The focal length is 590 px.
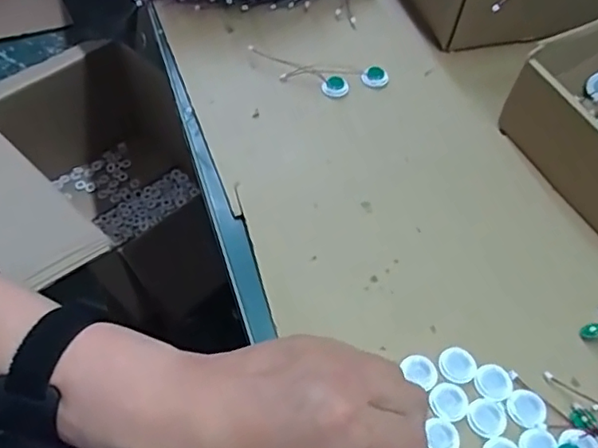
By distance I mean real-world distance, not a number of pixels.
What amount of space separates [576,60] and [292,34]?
0.257 meters

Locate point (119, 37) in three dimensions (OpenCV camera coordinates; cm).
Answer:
(-39.9, -41.6, 131.1)

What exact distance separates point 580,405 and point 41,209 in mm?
908

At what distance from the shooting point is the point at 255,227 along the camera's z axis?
16.70 inches

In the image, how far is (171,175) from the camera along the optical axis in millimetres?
1360

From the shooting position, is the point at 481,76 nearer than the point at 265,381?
No

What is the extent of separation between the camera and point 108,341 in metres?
0.311

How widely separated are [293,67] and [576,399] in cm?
34.1

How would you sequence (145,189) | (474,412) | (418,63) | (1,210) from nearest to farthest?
(474,412) < (418,63) < (1,210) < (145,189)

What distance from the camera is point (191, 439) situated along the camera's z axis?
0.919 ft

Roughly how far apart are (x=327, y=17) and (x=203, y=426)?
42.9 centimetres

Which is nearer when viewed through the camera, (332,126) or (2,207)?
(332,126)

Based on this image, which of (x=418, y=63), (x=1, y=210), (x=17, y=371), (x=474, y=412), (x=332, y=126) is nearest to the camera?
(x=17, y=371)

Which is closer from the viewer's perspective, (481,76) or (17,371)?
(17,371)

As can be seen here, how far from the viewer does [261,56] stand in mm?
526

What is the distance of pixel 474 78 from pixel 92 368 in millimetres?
412

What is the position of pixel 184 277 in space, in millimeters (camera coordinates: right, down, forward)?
(-180, 85, 927)

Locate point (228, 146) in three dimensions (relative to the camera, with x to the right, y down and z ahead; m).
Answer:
(-0.056, -0.062, 0.466)

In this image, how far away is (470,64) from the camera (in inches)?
21.68

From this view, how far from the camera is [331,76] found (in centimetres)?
52.1

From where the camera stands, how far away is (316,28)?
1.877 feet

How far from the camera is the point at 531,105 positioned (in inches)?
18.48

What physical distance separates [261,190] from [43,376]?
20.9cm
